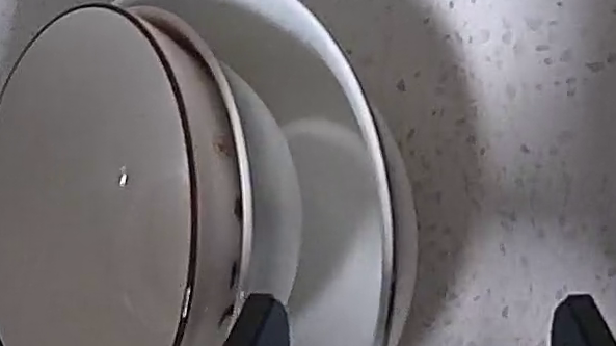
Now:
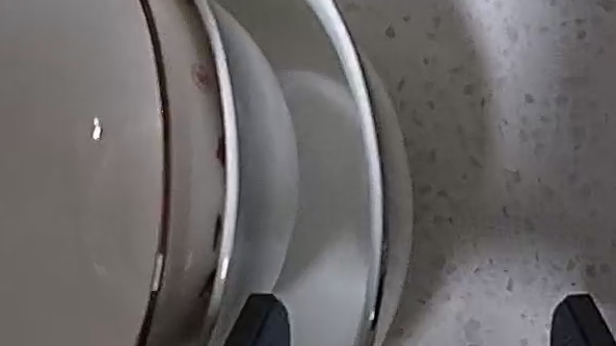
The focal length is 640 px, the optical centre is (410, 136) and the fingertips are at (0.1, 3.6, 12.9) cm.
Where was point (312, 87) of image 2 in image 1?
[323, 134]
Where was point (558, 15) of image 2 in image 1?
[552, 74]
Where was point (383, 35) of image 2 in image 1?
[395, 89]
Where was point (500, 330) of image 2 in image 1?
out of view
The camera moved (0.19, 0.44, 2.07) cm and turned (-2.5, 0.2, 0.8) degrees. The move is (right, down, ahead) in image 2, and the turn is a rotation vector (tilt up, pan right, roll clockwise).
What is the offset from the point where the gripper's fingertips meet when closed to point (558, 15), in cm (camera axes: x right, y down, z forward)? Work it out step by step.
Match in image 1: (552, 74)
Lens distortion: too large to triangulate
Depth ~ 15.1 cm
Right of the camera ~ 3.6 cm
Down from the camera ~ -3.0 cm
Offset = (right, down, depth) - fingertips = (3.6, -3.0, 15.1) - (0.1, 3.6, 12.9) = (3.5, -6.6, 2.2) cm
If I closed now, would that point be between the fingertips? no
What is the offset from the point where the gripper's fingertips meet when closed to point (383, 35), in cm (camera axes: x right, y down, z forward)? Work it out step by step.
Match in image 1: (395, 89)
Lens distortion: small
Without the rotation = (395, 89) rotated by (2.5, -0.2, -0.8) degrees = (392, 61)
Disparity in y = 61 - 35 = 26 px
Pixels from centre = 61 - 136 = -75 px
Depth = (focal length * move down - pixels from centre * move ahead) / disparity = (640 * 0.44 - (-75) * 2.07) / 26 = (281.6 - (-155.25)) / 26 = 436.85 / 26 = 16.8 cm
Right of the camera = (x - centre x) * depth / focal length = (383 - 410) * 16.8 / 640 = -0.7 cm
Down from the camera = (y - centre y) * depth / focal length = (35 - 136) * 16.8 / 640 = -2.7 cm
Offset = (right, down, depth) - fingertips = (-0.7, -2.7, 16.8) - (0.1, 3.6, 12.9) = (-0.8, -6.3, 3.9) cm
If I closed now, would that point be between the fingertips? no
